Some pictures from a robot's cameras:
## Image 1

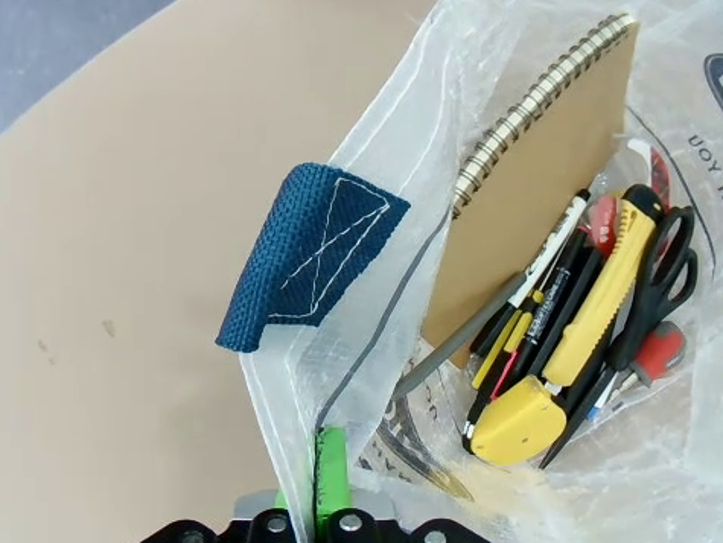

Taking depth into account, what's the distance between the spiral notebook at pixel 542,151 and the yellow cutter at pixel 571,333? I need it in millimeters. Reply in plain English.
Roughly 122 mm.

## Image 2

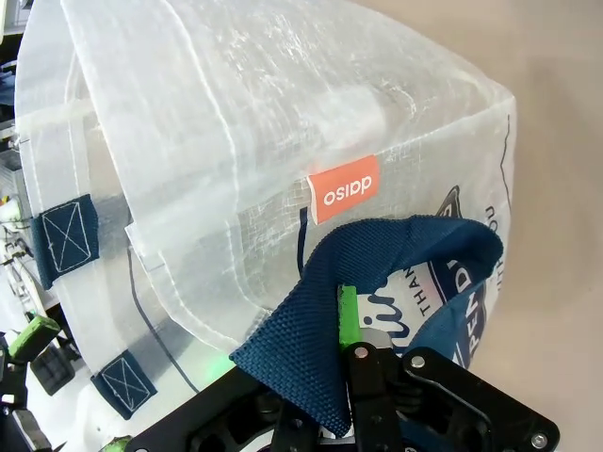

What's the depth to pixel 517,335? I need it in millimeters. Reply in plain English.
Maybe 333 mm.

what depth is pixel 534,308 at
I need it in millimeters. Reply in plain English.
I'd say 313 mm.

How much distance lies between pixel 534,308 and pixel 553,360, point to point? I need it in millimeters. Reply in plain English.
It comes to 87 mm.

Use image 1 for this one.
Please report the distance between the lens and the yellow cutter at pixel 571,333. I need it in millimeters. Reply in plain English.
Maybe 304 mm.

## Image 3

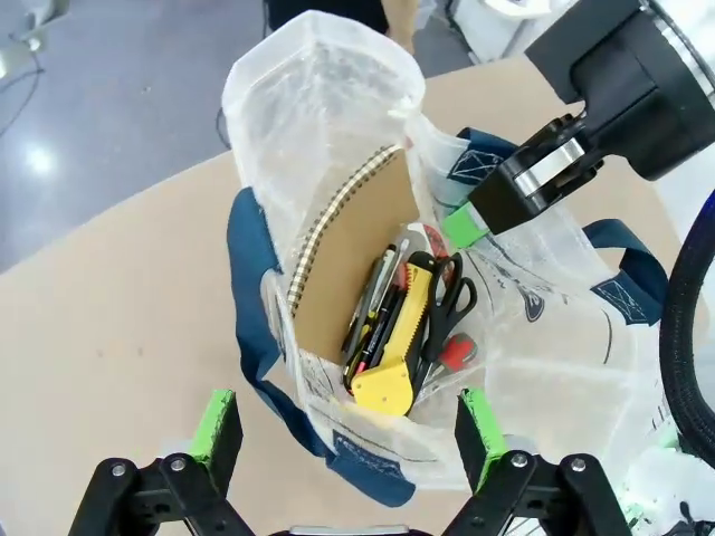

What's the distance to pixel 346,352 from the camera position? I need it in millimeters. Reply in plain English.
I'd estimate 434 mm.

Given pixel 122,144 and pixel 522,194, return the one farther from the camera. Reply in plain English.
Pixel 122,144 sits farther back.

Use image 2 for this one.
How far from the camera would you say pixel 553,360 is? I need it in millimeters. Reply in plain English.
I'd say 317 mm.

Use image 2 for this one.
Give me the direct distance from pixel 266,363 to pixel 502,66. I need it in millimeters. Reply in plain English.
About 317 mm apart.

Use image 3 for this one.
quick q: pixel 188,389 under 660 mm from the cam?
Yes

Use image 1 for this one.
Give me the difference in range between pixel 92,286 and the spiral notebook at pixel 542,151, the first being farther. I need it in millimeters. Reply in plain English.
Something like 136 mm.

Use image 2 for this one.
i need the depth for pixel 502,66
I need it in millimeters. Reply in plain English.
Somewhere near 251 mm.

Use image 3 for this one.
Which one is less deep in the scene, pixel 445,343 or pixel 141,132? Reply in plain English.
Pixel 445,343 is nearer the lens.

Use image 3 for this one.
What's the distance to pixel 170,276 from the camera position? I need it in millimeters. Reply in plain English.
Somewhere near 448 mm.

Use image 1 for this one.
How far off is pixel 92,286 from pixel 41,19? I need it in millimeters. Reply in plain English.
Estimated: 1417 mm.

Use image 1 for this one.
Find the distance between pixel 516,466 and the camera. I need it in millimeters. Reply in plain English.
324 mm or so.

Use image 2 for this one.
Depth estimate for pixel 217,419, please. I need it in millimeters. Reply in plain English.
77 mm from the camera.

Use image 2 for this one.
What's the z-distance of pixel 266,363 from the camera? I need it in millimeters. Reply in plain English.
Looks like 85 mm.

